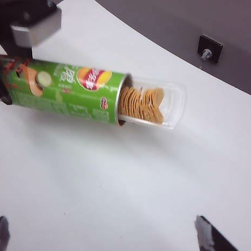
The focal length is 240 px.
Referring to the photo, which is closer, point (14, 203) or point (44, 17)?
point (44, 17)

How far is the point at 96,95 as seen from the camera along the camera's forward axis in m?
0.266

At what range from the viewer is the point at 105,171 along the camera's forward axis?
36.5 centimetres

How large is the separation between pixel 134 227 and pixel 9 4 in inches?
11.97

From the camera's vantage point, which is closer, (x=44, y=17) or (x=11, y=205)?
(x=44, y=17)

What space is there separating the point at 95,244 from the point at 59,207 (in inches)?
2.83

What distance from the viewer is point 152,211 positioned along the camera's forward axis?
33.0 cm

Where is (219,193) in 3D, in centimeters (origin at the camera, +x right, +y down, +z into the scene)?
(12.9, 9.2, 33.4)

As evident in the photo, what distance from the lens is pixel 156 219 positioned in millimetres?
325

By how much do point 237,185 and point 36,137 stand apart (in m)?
0.316

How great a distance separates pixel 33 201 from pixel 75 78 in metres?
0.197

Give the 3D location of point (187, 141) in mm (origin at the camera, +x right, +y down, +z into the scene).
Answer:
(96, 24, 376)

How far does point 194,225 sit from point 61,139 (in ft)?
0.774

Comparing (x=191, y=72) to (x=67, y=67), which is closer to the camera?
(x=67, y=67)

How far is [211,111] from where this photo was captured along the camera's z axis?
15.63 inches

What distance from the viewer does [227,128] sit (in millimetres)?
379

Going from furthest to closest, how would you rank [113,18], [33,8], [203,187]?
[113,18], [203,187], [33,8]

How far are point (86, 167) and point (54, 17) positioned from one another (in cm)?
21.0

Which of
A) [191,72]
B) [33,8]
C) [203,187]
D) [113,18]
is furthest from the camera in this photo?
[113,18]

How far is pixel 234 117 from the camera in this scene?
0.387 meters

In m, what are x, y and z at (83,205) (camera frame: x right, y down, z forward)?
(-0.058, 0.112, 0.344)

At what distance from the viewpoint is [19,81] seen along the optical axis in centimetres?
29.7

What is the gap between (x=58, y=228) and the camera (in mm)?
332
